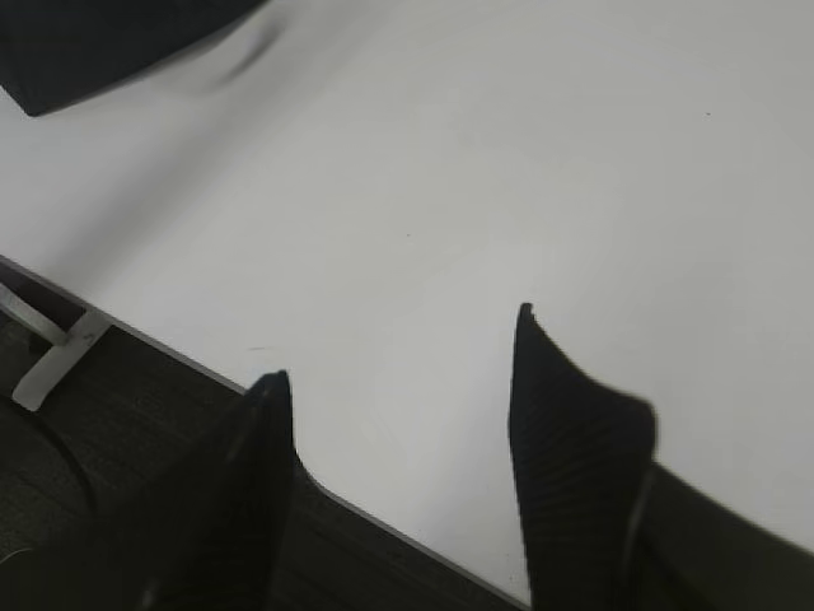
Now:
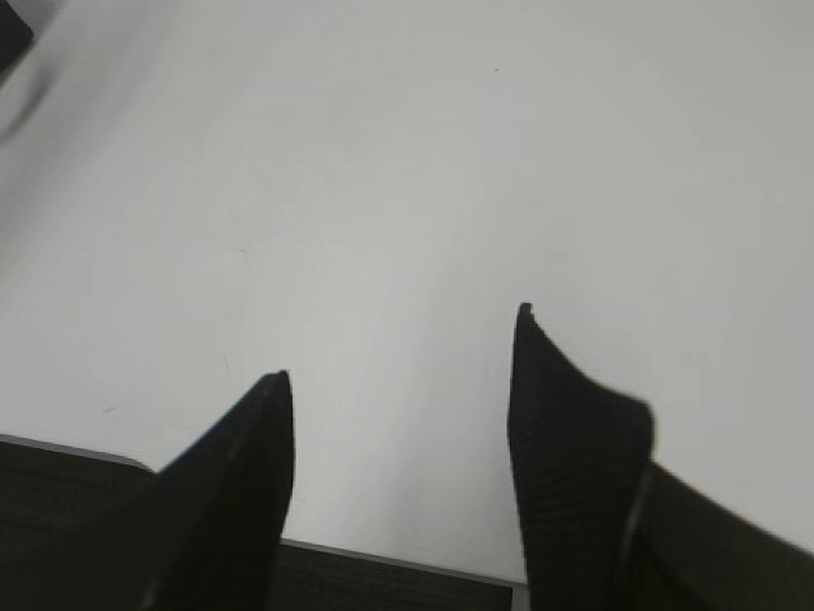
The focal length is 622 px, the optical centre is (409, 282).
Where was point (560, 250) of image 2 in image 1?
[736, 319]
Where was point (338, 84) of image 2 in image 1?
[538, 97]
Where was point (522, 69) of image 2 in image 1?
[737, 119]
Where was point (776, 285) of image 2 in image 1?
out of view
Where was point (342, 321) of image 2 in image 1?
[488, 331]
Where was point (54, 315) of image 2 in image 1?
[233, 254]
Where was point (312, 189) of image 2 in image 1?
[488, 194]
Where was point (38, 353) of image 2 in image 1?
[213, 284]
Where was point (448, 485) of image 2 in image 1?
hidden
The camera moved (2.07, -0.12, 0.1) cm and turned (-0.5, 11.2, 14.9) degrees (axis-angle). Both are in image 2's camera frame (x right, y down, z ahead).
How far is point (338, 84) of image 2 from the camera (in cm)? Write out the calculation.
Same point in image 1: (538, 97)
Lens distortion: small
Corrected for the turn = (538, 97) rotated by (0.5, -11.2, -14.9) degrees = (364, 83)
Parallax in x = 364 − 338 = 26 px
Pixels from centre = 364 − 409 = -45 px
Depth = (focal length × move right − pixels from centre × move ahead) ÷ parallax = (622 × 2.07 − (-45) × 0.1) ÷ 26 = (1287.54 − (-4.5)) ÷ 26 = 1292.04 ÷ 26 = 49.7 cm
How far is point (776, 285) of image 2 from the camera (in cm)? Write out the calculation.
Same point in image 1: out of view, so can't triangulate
Depth ≈ 39.9 cm
